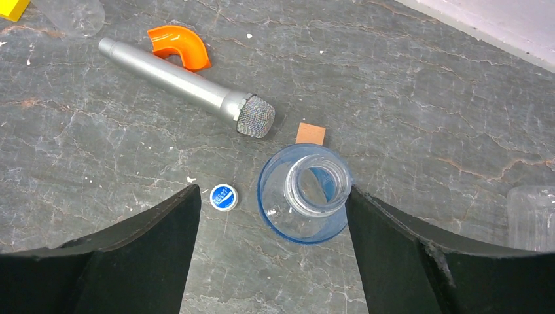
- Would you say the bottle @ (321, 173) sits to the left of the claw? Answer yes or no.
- no
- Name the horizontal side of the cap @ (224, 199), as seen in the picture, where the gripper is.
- right
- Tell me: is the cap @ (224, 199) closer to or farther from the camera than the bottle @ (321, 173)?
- farther
